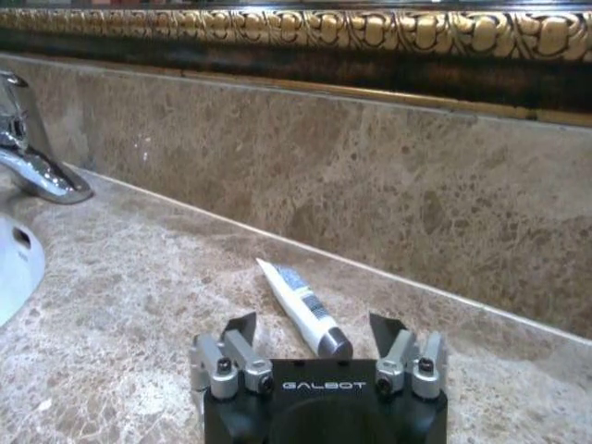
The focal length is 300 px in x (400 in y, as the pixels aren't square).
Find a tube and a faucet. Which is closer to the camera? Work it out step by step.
Tube: at (321, 333), depth ≈ 20.7 cm
Faucet: at (25, 148), depth ≈ 37.7 cm
Depths: 20.7 < 37.7
Closer to the camera: tube
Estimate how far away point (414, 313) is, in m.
0.258
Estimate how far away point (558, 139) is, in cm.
21.6
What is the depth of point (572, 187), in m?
0.219
